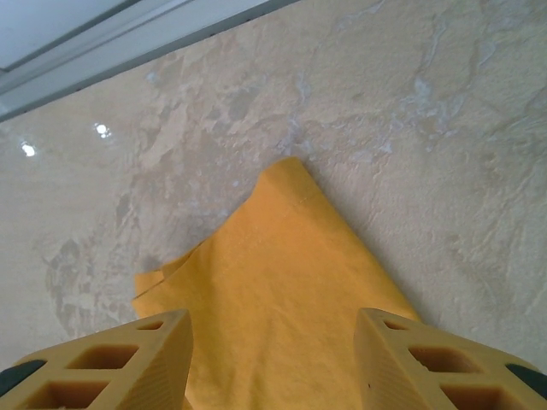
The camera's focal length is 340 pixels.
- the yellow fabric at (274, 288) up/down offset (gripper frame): Down 4.4 centimeters.
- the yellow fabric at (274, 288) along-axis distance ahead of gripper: 6.5 centimeters.
